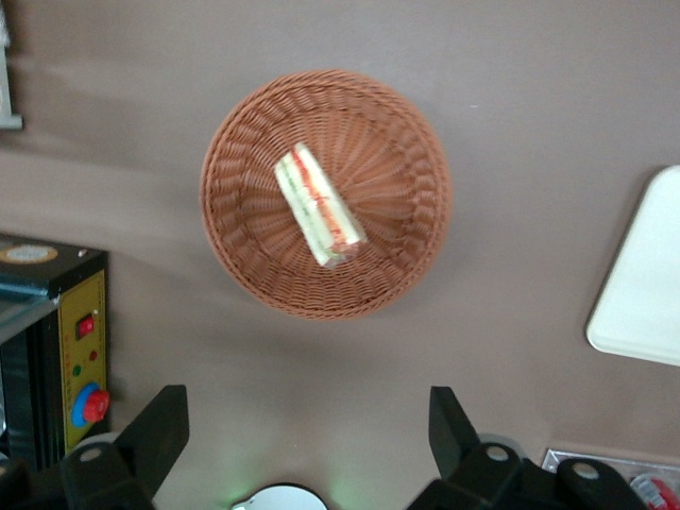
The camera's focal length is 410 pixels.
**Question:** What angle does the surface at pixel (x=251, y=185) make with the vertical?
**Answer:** 87°

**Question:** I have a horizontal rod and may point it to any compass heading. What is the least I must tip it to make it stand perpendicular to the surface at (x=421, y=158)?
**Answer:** 28°

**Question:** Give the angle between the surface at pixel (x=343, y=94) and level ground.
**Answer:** 63°

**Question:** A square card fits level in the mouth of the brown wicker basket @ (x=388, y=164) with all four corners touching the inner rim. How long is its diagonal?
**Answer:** 10.8 inches

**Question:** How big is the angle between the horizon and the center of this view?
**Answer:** 72°

